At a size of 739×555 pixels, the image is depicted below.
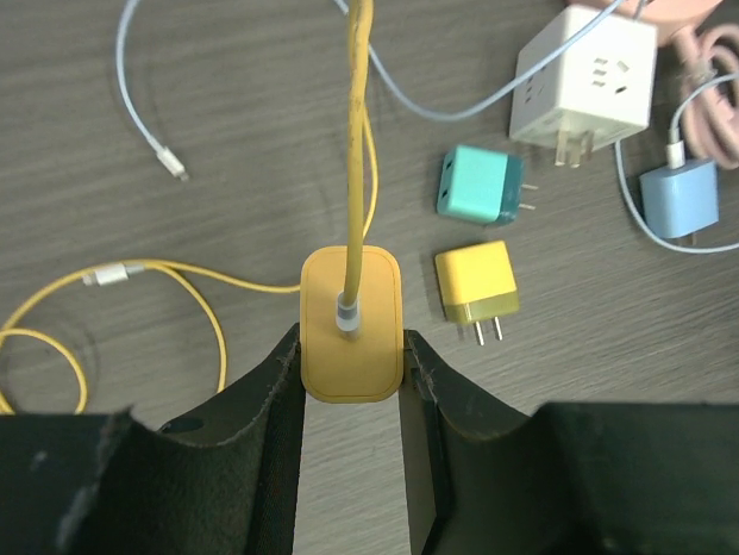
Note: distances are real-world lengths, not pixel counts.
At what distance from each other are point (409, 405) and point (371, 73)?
23.6 centimetres

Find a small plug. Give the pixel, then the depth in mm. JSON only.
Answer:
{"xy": [345, 316], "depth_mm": 119}

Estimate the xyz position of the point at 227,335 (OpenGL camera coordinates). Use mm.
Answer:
(-83, -34, -272)

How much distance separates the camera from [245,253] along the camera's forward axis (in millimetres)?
275

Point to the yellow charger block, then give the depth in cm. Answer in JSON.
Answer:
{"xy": [377, 292], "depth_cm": 13.1}

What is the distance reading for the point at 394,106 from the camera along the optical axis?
29.4cm

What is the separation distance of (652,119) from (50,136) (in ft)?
1.273

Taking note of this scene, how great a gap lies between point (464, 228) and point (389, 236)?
0.165 ft

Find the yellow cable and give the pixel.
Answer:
(361, 136)

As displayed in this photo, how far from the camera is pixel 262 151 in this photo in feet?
0.910

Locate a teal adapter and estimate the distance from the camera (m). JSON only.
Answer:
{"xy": [476, 185], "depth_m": 0.276}

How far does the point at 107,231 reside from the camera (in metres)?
0.259

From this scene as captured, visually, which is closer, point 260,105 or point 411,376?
point 411,376

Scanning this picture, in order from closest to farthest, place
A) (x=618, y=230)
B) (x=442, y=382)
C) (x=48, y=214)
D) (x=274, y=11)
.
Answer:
(x=442, y=382) < (x=48, y=214) < (x=274, y=11) < (x=618, y=230)

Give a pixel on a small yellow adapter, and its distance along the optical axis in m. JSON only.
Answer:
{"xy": [474, 282], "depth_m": 0.275}

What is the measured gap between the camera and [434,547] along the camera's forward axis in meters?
0.086

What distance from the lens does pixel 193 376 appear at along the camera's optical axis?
0.878ft

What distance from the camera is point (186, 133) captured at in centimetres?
26.8

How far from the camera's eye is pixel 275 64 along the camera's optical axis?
279 millimetres

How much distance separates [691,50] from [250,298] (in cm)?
31.5

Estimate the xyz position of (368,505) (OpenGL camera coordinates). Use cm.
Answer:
(-0.1, -14.1, -28.7)

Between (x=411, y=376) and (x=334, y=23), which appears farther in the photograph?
(x=334, y=23)
